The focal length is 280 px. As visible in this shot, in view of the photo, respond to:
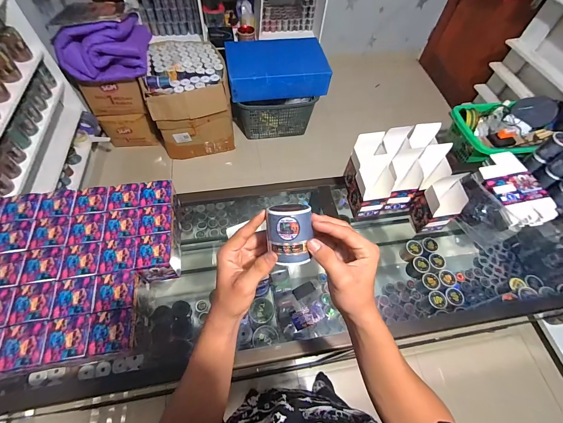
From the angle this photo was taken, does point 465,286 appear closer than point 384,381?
No

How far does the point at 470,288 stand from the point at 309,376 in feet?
2.784

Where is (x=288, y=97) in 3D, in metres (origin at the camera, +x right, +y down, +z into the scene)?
(0.045, -0.746, 1.843)

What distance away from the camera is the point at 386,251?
4.270 feet

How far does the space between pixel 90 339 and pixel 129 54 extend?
1.470 metres

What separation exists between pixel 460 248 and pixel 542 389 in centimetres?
88.4

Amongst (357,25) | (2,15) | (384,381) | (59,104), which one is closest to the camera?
(384,381)

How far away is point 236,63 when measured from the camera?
1.728 m

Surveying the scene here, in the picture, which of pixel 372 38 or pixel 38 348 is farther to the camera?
pixel 372 38

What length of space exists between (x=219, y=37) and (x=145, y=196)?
1945 mm

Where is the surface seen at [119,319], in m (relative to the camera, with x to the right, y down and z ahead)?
(-0.294, 0.195, 0.510)

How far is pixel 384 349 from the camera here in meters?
0.352

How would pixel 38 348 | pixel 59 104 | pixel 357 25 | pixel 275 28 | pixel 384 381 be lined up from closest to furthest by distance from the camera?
pixel 384 381, pixel 38 348, pixel 59 104, pixel 275 28, pixel 357 25

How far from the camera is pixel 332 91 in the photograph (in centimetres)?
269.1

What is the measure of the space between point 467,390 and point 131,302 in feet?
6.854

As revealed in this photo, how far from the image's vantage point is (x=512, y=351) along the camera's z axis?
1512mm

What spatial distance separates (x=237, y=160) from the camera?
2158 millimetres

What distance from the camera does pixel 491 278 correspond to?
1238 mm

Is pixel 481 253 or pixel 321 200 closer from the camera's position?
pixel 321 200

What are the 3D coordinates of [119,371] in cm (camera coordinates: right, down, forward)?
(-44.1, 43.4, 76.3)

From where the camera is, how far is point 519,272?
1261mm

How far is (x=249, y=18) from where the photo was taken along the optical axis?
6.758ft

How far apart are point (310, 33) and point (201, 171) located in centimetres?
127.7
